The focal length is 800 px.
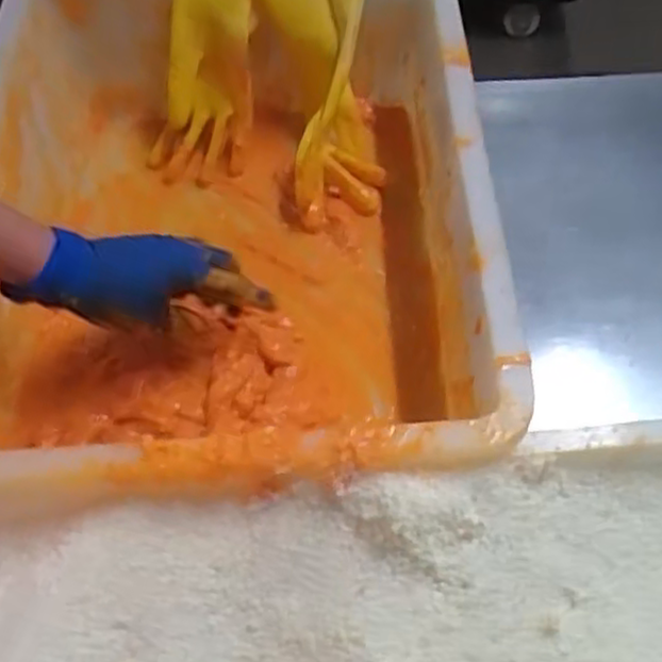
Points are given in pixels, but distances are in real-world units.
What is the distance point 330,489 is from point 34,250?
0.778 ft

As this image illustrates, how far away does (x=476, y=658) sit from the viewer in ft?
1.452

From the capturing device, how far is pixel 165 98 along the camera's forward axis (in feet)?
2.640

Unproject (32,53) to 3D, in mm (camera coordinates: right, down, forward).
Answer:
(-262, -244, 741)

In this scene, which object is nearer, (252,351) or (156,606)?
(156,606)

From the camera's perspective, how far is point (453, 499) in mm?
445

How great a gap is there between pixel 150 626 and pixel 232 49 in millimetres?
509

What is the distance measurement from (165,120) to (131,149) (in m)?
0.045

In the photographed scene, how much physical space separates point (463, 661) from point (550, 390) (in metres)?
0.255

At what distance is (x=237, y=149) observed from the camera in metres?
0.777

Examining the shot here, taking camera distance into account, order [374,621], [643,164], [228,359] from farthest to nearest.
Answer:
[643,164] → [228,359] → [374,621]

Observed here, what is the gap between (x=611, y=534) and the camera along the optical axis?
1.544 feet

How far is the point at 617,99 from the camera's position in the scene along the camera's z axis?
0.778 m

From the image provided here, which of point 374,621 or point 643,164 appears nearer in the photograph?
point 374,621

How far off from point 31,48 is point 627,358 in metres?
0.584

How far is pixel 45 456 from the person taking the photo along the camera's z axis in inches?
17.50

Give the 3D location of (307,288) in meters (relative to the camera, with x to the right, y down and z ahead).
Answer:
(-0.019, -0.034, 0.684)

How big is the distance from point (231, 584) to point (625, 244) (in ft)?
1.521

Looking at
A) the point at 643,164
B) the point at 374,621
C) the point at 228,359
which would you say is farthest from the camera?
the point at 643,164

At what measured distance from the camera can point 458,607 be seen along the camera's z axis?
447 mm

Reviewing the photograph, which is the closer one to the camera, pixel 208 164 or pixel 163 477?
pixel 163 477

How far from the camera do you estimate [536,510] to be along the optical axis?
1.517ft

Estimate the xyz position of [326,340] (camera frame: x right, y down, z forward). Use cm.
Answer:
(-0.3, 0.9, 65.7)
